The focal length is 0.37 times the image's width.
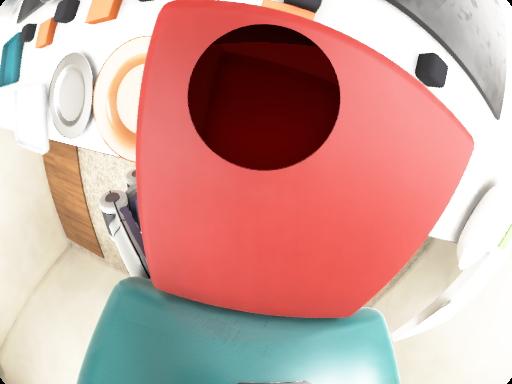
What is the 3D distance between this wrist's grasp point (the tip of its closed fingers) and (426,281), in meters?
2.518

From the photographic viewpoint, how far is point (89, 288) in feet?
4.875

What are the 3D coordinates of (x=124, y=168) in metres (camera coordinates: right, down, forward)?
(-1.023, -0.183, 1.232)

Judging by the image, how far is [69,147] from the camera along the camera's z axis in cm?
111.3

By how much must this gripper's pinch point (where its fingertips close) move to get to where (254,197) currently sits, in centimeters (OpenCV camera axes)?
(-0.2, 1.3, -12.8)

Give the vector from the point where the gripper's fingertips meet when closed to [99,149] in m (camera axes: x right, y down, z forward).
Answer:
(-0.225, -0.049, 0.054)

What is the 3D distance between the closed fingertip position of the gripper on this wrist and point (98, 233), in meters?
2.382

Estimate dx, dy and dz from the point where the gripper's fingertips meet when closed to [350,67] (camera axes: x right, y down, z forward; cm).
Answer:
(0.7, 0.0, -13.5)

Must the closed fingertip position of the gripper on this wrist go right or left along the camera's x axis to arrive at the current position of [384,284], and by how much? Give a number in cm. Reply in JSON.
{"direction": "right", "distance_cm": 2.5}

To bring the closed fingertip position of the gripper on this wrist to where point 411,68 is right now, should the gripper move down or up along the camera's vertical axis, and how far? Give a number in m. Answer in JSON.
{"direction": "up", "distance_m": 0.135}

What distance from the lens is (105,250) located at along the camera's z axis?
1.761 meters

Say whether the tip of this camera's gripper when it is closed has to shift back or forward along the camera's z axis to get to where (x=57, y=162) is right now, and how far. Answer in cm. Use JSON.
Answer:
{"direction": "forward", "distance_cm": 103.5}

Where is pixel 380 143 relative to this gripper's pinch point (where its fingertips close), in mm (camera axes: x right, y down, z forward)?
(12, 7, -132)

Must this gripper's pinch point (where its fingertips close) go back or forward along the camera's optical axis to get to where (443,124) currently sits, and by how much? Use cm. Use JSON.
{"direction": "back", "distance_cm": 13.4}

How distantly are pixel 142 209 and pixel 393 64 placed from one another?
36mm

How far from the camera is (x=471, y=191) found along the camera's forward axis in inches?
8.08

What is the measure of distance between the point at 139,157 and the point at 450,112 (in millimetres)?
41

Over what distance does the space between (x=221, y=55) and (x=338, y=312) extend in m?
0.070

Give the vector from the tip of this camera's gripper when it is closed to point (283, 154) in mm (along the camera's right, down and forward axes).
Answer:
(6, 1, -95)

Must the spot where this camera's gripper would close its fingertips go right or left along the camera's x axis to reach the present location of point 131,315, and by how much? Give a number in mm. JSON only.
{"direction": "left", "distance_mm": 29}
